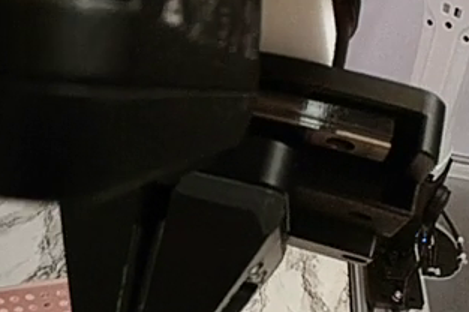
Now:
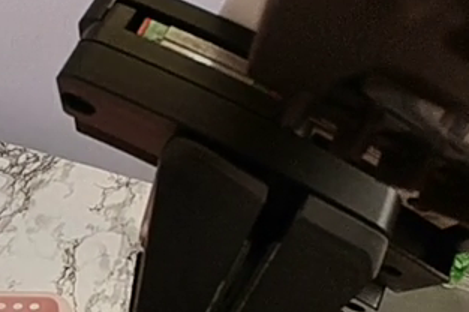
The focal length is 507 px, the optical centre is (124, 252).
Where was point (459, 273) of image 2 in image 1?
out of view
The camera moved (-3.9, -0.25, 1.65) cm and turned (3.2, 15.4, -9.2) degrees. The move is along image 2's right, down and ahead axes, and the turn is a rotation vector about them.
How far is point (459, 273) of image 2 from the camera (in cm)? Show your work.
In image 1: out of view, so can't triangulate
Depth ≈ 70.9 cm
